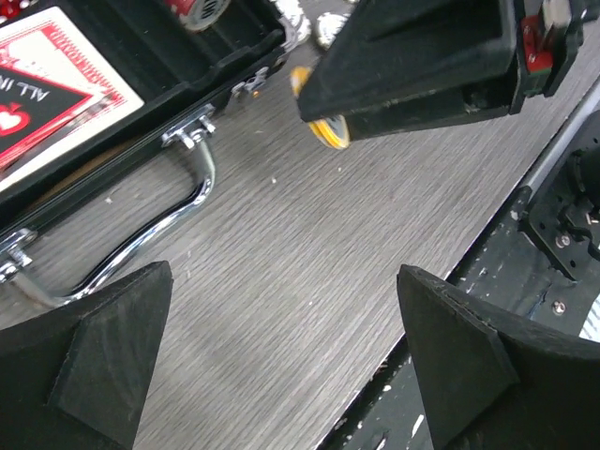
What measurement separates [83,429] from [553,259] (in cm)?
34.8

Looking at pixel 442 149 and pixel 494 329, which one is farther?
pixel 442 149

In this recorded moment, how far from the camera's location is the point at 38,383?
7.0cm

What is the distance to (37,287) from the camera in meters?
0.171

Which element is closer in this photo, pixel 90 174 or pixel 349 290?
pixel 90 174

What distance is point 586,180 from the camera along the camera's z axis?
0.351 metres

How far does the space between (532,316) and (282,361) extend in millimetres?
200

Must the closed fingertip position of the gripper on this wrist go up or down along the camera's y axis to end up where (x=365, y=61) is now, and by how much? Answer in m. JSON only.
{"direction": "up", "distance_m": 0.080}

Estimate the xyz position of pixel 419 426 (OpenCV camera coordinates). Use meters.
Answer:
(0.072, 0.121, 0.244)

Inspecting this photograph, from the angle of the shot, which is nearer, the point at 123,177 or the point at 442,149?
the point at 123,177

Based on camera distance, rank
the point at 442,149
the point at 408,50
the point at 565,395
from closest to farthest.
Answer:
the point at 565,395 → the point at 408,50 → the point at 442,149

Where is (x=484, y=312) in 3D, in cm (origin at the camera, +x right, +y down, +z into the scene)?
(4.4, 2.1, 9.7)

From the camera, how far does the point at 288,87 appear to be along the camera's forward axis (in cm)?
27.6

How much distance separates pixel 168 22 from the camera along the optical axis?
0.225 m

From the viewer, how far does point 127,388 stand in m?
0.108

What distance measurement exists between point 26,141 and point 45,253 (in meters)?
0.054

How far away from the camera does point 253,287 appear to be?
228 mm

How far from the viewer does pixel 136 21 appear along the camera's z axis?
0.222 m

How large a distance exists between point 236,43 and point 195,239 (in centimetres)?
12.7

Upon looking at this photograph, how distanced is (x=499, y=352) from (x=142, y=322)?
95 millimetres

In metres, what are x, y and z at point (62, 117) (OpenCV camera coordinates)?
(-0.108, -0.049, 0.180)

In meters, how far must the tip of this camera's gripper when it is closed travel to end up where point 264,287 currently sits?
0.084

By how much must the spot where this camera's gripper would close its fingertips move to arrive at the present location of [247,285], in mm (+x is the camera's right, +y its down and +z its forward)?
(-23, 15, 77)

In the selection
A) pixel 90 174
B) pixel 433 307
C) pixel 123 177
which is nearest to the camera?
pixel 433 307

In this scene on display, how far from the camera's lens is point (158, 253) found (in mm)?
212

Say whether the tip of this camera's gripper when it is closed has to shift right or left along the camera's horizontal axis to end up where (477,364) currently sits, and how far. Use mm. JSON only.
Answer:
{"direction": "right", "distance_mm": 45}

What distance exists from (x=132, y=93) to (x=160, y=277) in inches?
4.48
